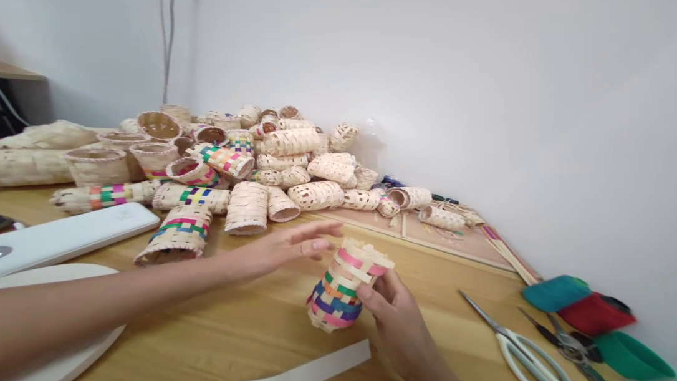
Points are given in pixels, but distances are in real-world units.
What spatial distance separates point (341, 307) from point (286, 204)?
0.236 m

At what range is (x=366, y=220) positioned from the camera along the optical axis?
528 mm

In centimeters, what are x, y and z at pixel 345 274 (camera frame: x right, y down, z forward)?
(0.8, 12.1, 22.7)

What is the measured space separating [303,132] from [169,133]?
1.085 ft

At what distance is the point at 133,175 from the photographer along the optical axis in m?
0.372

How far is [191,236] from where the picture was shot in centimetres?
26.9

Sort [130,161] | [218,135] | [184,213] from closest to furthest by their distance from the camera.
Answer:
[184,213] < [130,161] < [218,135]

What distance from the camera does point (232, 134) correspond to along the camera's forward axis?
0.438 m

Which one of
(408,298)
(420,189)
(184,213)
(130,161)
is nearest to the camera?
(408,298)

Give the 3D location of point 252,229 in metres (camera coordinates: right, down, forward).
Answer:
(-0.152, 0.091, 0.355)

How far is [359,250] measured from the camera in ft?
0.743

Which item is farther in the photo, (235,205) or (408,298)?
(235,205)

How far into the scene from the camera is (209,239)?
1.147 ft

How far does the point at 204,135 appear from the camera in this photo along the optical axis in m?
0.473

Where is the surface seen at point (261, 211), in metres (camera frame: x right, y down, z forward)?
(-0.131, 0.048, 0.340)

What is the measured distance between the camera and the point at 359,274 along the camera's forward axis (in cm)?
21.8

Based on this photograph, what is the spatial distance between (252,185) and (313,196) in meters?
0.126

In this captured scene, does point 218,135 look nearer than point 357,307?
No

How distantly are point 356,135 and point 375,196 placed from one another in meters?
0.289

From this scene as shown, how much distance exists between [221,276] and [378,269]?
160 millimetres

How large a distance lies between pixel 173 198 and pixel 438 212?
0.609m

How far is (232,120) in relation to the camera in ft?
1.600
